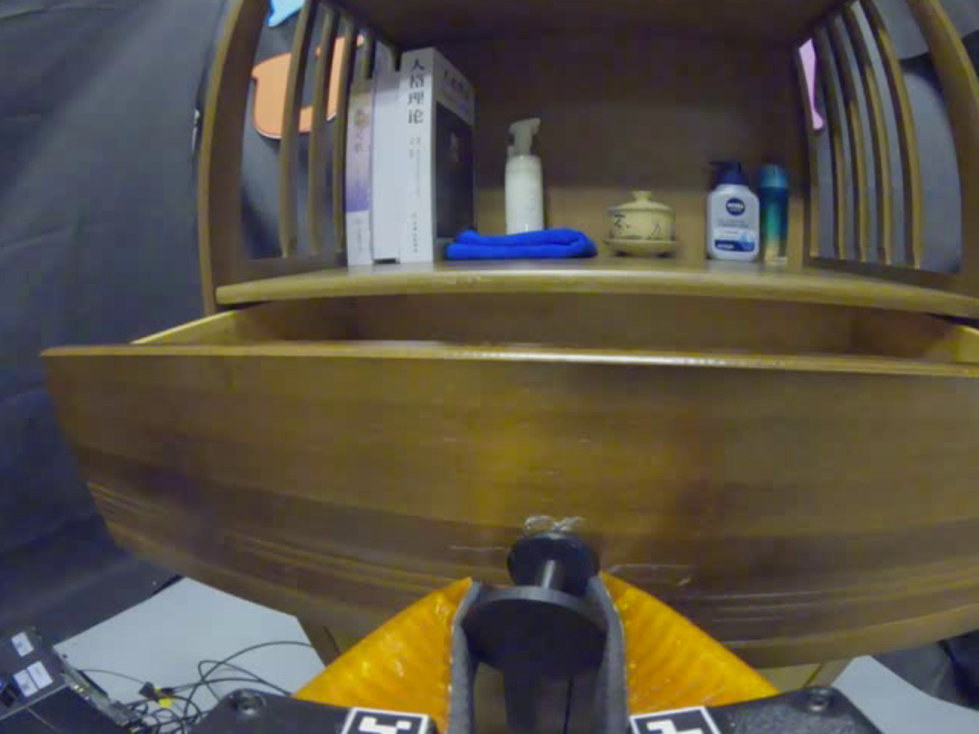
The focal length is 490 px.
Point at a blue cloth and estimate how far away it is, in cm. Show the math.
Location: (552, 241)
Edges: (447, 246), (592, 243)
Apparent size = sqrt((592 - 447)**2 + (246 - 243)**2) = 145 px
Real size ~ 13.9 cm
Depth = focal length * real size / apparent size = 490 * 13.9 / 145 = 47.0 cm
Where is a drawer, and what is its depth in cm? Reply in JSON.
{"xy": [837, 470], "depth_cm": 12.8}
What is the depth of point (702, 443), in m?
0.130
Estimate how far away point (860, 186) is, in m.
0.364
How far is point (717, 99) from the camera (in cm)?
48.4
